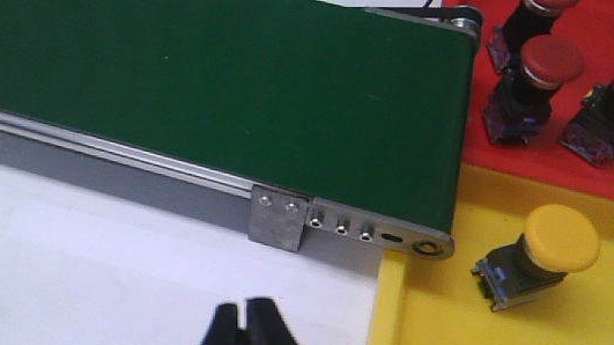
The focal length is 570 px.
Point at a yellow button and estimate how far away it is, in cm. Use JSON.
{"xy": [561, 237], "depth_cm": 29.7}
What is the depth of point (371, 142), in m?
0.332
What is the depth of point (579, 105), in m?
0.442
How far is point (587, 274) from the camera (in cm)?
36.8
